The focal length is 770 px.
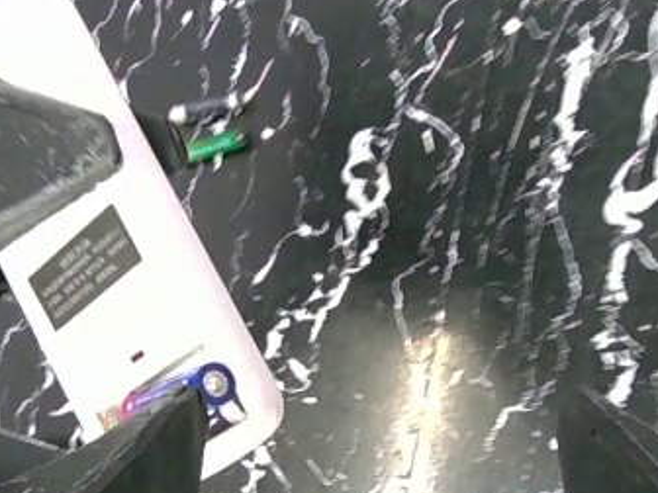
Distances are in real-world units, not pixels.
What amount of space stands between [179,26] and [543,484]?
1.037 feet

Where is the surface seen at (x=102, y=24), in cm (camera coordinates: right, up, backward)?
(-13.3, 13.1, -47.9)

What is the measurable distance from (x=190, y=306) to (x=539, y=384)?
199 mm

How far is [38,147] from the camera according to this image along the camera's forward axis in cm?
19.2

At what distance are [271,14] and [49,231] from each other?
256 millimetres

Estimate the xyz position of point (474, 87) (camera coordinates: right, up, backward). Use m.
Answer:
(0.069, 0.075, -0.366)

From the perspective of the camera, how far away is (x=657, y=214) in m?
0.319

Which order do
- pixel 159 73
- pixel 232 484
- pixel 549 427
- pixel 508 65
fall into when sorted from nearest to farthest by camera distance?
pixel 549 427, pixel 508 65, pixel 232 484, pixel 159 73

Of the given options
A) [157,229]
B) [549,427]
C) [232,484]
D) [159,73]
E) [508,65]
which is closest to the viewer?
[157,229]

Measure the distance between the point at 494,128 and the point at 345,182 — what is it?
0.260 feet

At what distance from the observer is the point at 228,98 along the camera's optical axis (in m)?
0.419

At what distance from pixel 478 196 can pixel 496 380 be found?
8.6cm

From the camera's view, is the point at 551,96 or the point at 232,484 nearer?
the point at 551,96

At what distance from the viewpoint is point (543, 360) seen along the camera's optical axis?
1.093 ft

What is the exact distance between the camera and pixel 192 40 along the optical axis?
1.464 feet

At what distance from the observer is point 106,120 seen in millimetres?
187

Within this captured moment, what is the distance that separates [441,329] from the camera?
0.357 metres

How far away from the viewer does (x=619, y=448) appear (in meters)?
0.105

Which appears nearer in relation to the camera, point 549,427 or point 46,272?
point 46,272

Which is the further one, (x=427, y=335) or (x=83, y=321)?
(x=427, y=335)

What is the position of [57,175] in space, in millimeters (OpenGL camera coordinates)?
(-64, 17, -190)

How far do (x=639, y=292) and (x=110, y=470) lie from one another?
0.270 metres

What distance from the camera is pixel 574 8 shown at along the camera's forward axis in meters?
0.348
